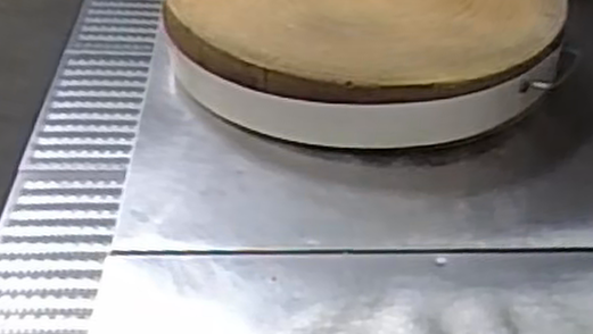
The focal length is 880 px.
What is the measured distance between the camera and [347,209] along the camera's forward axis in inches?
32.61

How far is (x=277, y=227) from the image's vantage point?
0.798m

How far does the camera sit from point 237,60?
2.902 feet

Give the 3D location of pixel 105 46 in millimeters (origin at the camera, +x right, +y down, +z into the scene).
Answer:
(-584, -372, 2761)

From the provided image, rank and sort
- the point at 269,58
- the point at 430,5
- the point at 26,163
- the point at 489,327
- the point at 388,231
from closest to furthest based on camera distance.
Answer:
the point at 489,327, the point at 388,231, the point at 269,58, the point at 430,5, the point at 26,163

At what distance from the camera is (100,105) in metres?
2.481

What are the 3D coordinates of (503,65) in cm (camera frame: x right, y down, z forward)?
(21.1, -10.4, 88.8)

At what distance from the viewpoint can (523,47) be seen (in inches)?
35.80

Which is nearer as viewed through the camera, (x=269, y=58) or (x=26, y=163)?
(x=269, y=58)

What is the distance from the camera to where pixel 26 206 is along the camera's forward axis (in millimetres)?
2079

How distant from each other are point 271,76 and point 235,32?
0.247ft

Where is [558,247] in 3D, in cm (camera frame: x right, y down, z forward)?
(24.0, 7.4, 79.6)

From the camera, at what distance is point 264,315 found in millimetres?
719

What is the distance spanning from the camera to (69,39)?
9.227ft

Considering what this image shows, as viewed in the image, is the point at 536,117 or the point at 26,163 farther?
the point at 26,163

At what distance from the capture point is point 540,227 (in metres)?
0.816

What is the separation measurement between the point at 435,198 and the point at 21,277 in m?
1.276

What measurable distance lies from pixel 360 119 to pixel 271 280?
20.1 cm

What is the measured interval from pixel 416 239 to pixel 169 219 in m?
0.228

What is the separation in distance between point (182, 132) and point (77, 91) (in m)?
1.706

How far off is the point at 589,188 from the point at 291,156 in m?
0.300

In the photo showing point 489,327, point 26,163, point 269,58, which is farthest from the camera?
point 26,163
